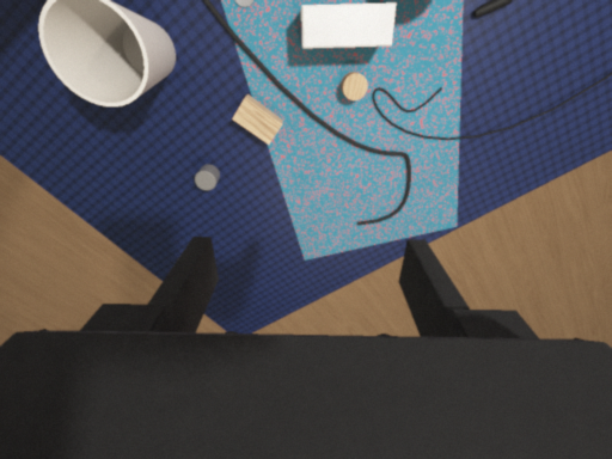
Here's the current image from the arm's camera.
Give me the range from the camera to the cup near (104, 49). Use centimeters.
About 29.6 centimeters

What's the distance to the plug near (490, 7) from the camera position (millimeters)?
About 310 millimeters

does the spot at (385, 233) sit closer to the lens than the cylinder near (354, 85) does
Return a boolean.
False

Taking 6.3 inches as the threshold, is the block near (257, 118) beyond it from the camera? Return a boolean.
True

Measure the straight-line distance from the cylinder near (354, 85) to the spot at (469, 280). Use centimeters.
About 158.3 centimeters

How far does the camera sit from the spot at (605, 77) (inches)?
About 14.1 inches

